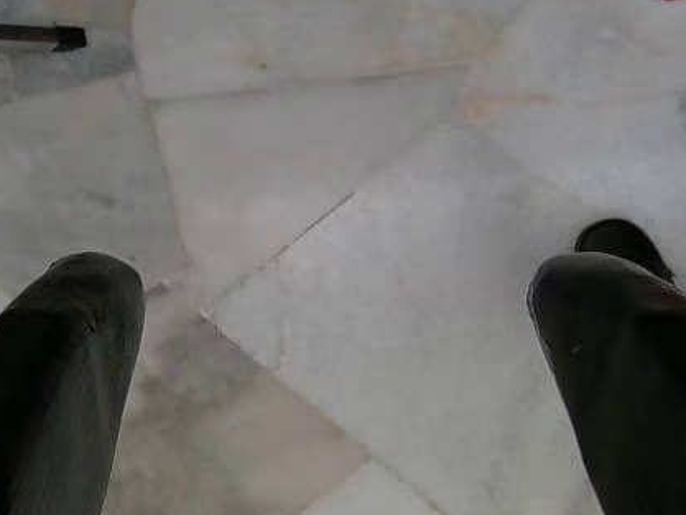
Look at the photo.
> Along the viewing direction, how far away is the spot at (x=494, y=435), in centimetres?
64.9 cm
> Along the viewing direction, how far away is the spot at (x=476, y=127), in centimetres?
63.1 cm
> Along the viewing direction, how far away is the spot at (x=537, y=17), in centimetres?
60.9 cm
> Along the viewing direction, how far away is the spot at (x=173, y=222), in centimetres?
71.1 cm
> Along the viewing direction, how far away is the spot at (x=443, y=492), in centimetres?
66.5 cm
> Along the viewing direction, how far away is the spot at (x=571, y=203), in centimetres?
61.8 cm
